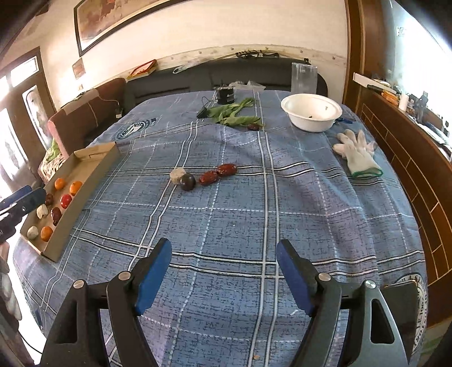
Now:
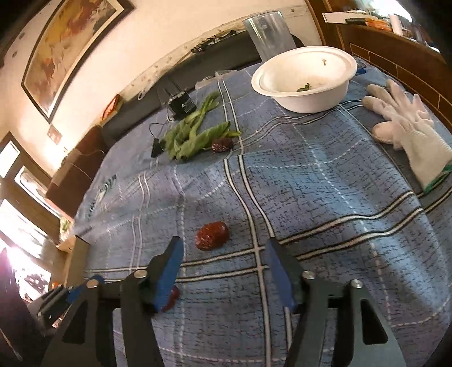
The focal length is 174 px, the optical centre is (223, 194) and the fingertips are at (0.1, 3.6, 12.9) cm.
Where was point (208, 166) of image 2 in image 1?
[247, 131]
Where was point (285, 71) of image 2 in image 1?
[302, 105]
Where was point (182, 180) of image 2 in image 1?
[229, 133]
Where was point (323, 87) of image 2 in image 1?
[316, 119]
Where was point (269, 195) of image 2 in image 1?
[276, 148]
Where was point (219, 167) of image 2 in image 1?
[254, 133]
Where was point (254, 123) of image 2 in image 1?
[273, 124]
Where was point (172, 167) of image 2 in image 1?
[222, 125]
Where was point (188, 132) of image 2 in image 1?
[230, 113]
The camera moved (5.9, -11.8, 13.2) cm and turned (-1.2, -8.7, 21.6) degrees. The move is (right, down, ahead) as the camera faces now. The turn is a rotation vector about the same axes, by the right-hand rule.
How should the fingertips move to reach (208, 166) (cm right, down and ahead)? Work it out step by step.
Match in image 1: (247, 131)
Lens distortion: too large to triangulate
Estimated depth ≈ 18.0 cm
Right of the camera = (x − centre x) × depth ÷ focal length = (208 − 223) × 18.0 ÷ 174 = -1.6 cm
Down from the camera = (y − centre y) × depth ÷ focal length = (166 − 194) × 18.0 ÷ 174 = -2.9 cm
Offset = (right, down, depth) − fingertips = (-1.6, -2.9, 18.0) − (0.1, 3.6, 12.9) = (-1.7, -6.5, 5.1) cm
Would closing now pinch that exact spot? no
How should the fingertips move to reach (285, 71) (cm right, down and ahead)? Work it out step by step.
Match in image 1: (302, 105)
Lens distortion: too large to triangulate
Estimated depth ≈ 20.4 cm
Right of the camera ≈ 9.5 cm
Down from the camera ≈ -18.8 cm
Offset = (right, down, depth) − fingertips = (9.5, -18.8, 20.4) − (0.1, 3.6, 12.9) = (9.4, -22.4, 7.5) cm
Would closing now pinch that exact spot? no
